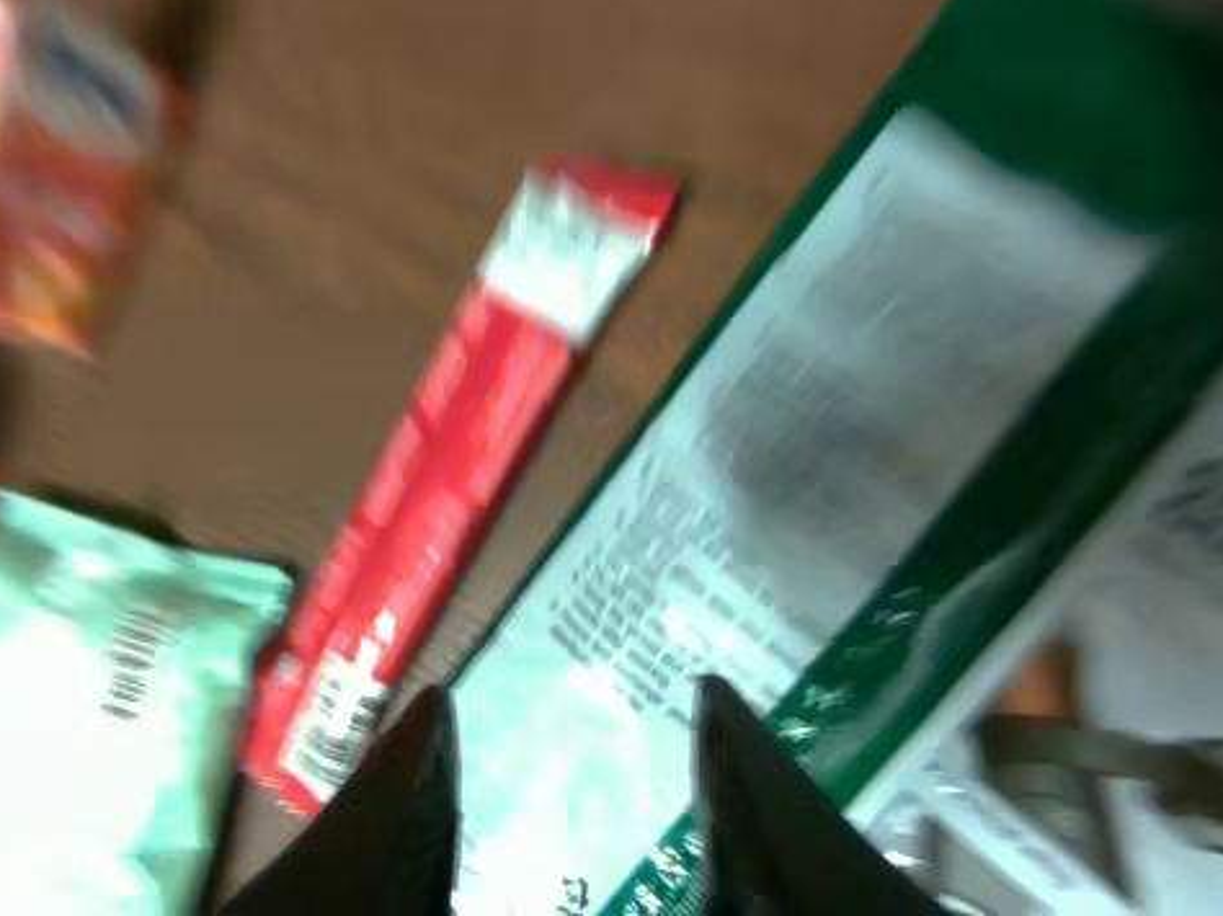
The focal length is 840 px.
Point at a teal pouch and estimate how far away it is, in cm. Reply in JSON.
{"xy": [27, 710], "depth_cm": 19.2}
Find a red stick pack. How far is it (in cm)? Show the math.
Position in the image: (439, 504)
Edges: (273, 795), (618, 163)
Apparent span = √((618 − 273)² + (795 − 163)²) = 720 px
Physical span ≈ 16.0 cm
Depth = focal length × physical span ÷ apparent span = 840 × 16.0 ÷ 720 = 18.7 cm
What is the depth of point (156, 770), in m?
0.187
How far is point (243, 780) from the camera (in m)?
0.200
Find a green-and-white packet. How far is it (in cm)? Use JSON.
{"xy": [852, 349], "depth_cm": 15.3}
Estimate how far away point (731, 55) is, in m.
0.173
